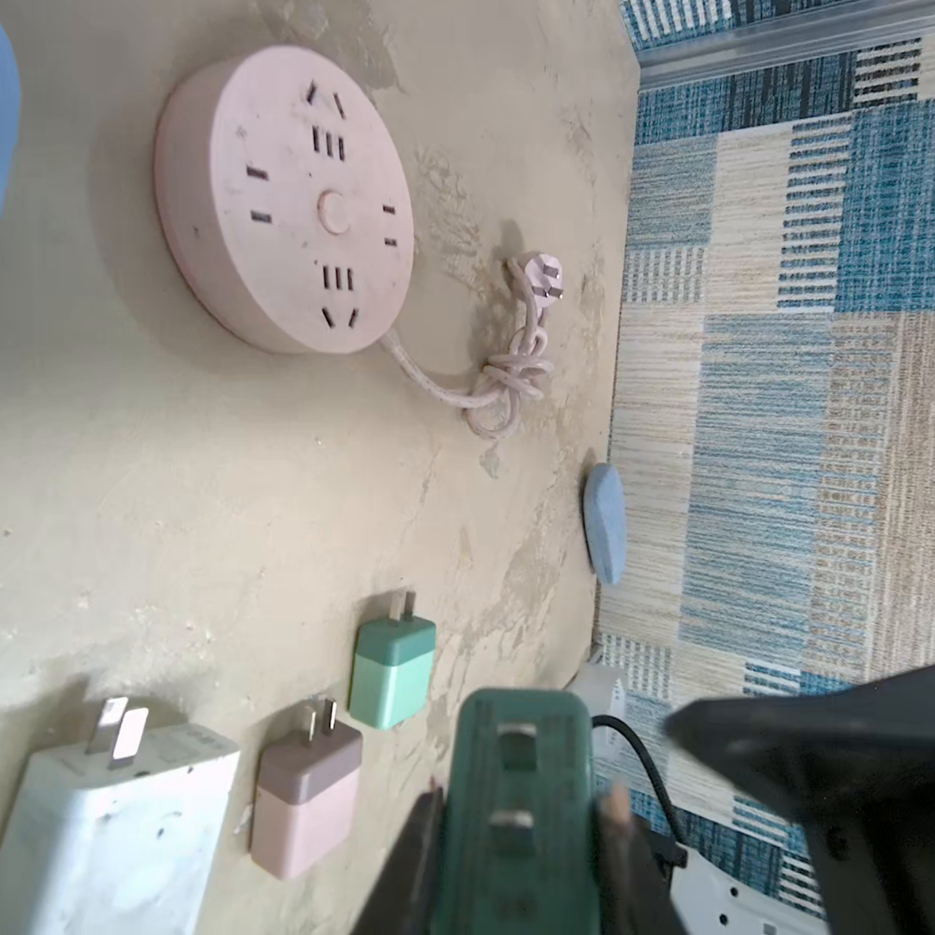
1. The round pink power strip at pixel (284, 207) width?
0.096 m.
2. Which of these is closer to the viewer: the round pink power strip at pixel (284, 207) or the teal plug at pixel (394, 643)?
The round pink power strip.
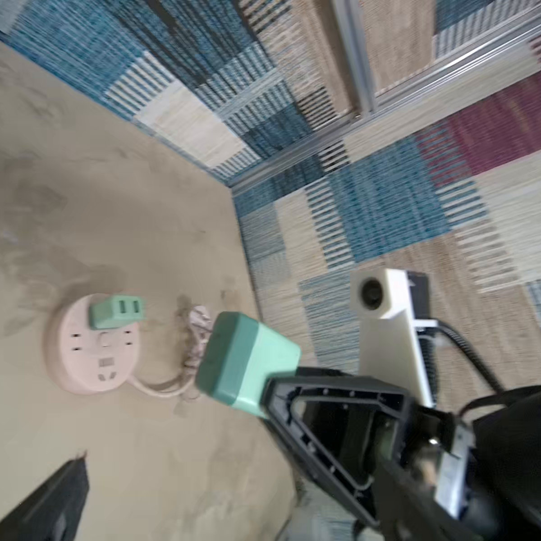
3. The mint green plug at pixel (118, 310) width?
0.034 m.
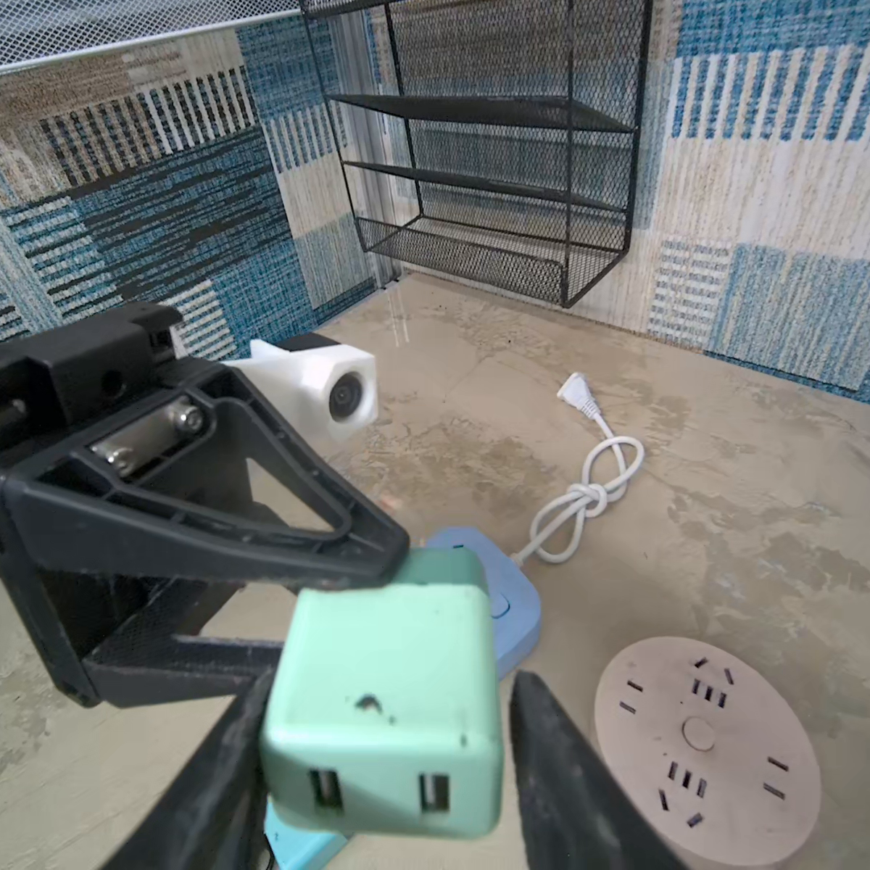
4. The boxy mint green plastic plug at pixel (384, 726) width?
0.038 m.
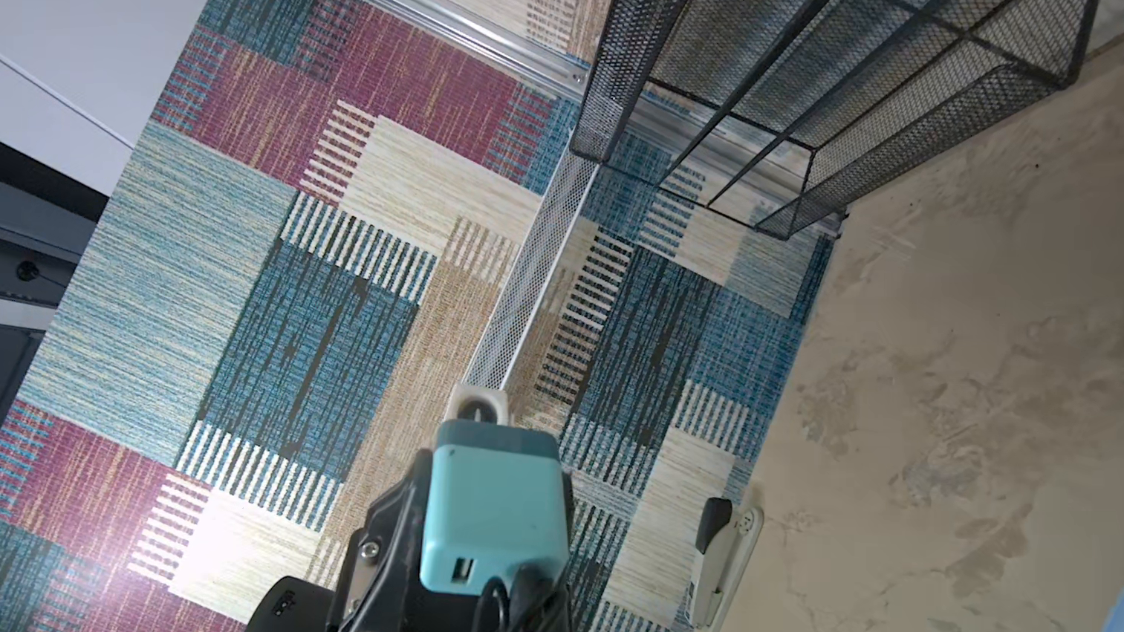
5. The square blue power strip at pixel (498, 486) width?
0.038 m.
